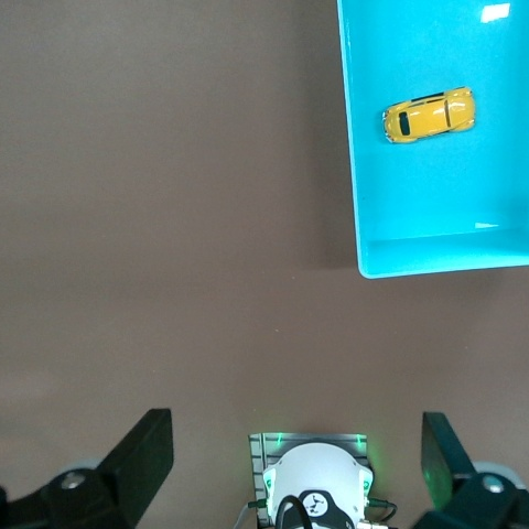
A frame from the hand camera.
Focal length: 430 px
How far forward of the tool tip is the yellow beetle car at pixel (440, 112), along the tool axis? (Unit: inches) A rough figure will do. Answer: 14 inches
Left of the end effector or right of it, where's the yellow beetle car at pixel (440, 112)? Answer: right
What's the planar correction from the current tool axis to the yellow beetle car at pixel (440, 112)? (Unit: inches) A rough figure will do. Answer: right by 6 inches, up by 8 inches
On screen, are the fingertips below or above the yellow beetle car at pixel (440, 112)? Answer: below
